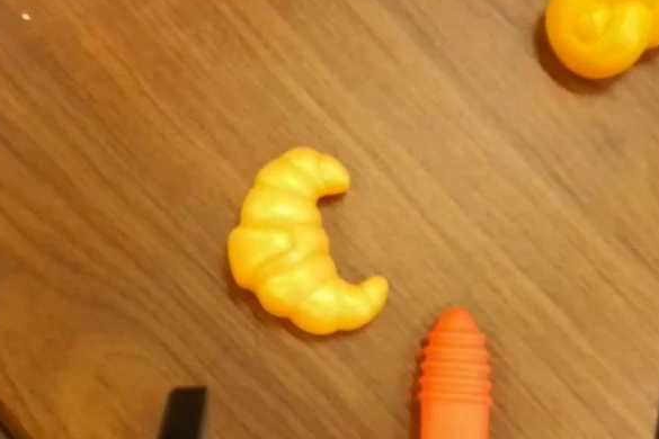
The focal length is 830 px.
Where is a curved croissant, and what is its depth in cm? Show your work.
Position in the image: (284, 269)
Endpoints: (269, 164), (329, 332)
Size in pixels = √((329 - 269)² + (332 - 164)²) = 178 px
Physical size ≈ 6.2 cm
Depth = focal length · physical size / size in pixels = 830 · 6.2 / 178 = 28.9 cm
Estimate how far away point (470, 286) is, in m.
0.292
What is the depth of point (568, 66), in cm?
29.7
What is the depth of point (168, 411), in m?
0.142
